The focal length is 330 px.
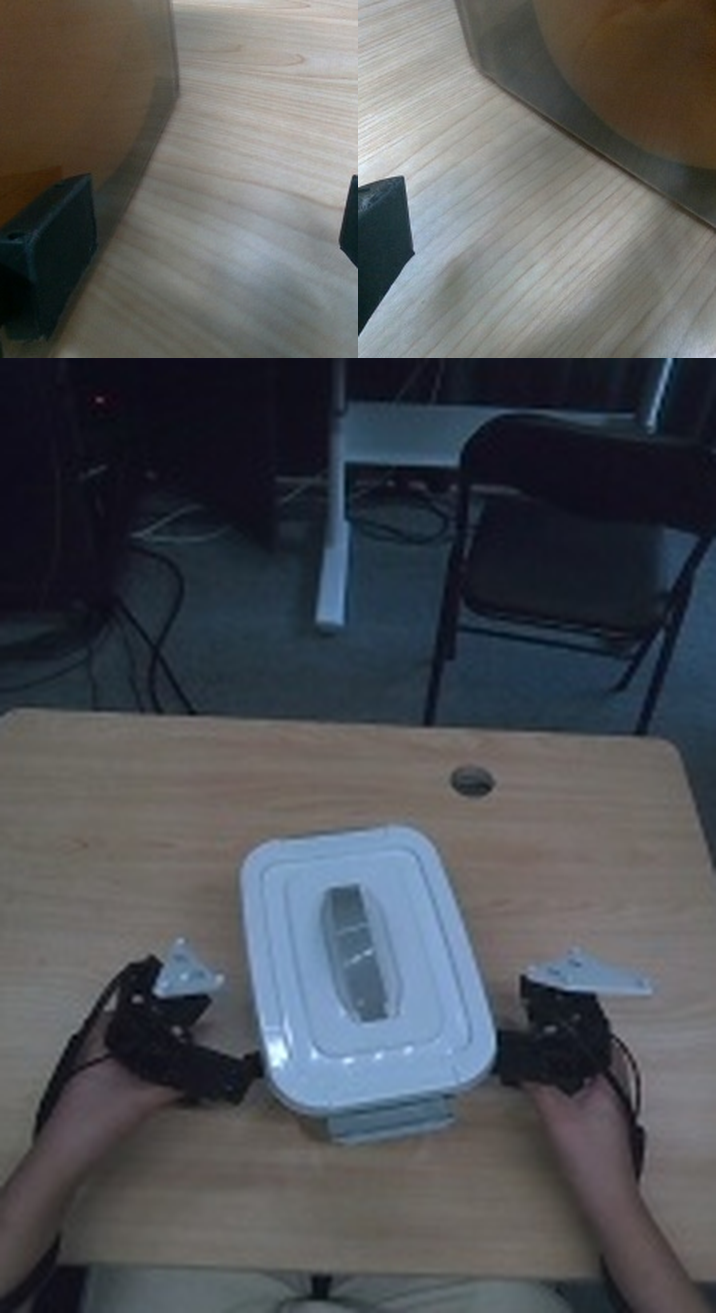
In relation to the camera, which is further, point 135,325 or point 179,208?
point 179,208

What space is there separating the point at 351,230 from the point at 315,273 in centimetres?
3.3

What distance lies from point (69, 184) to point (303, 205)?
0.312ft

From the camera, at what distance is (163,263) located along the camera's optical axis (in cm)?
13.2

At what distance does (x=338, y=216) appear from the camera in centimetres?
13.0

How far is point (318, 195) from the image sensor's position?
0.137 meters

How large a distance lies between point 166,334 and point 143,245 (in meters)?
0.037

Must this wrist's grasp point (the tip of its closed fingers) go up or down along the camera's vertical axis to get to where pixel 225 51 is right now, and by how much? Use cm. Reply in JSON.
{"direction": "up", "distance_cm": 9.0}

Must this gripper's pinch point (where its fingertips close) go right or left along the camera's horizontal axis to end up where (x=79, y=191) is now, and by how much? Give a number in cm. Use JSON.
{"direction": "left", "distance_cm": 3.8}

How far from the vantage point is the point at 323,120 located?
0.532ft

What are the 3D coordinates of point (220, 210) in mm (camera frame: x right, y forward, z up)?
(18, 142, -14)

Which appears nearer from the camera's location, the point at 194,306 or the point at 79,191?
the point at 79,191

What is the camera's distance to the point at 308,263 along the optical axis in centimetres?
12.1

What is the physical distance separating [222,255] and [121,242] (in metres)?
0.044

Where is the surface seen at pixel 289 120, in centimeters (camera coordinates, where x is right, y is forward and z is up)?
(5.7, 16.6, 3.0)

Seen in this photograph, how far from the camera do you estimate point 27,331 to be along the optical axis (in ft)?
0.220

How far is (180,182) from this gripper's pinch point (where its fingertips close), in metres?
0.044

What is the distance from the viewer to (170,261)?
0.132 metres

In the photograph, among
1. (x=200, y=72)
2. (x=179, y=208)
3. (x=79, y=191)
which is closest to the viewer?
(x=79, y=191)

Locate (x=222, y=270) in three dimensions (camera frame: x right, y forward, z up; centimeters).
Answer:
(1.7, 12.6, -3.6)

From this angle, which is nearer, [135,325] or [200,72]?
[135,325]

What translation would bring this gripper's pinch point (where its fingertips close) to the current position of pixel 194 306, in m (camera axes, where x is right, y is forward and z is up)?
(-0.005, 0.007, -0.041)

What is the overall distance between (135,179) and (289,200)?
2.90 inches

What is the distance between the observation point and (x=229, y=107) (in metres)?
0.180

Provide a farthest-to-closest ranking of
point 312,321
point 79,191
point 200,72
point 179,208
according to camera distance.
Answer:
point 200,72 > point 179,208 > point 312,321 > point 79,191

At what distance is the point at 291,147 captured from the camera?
0.510 feet

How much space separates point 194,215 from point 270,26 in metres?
0.156
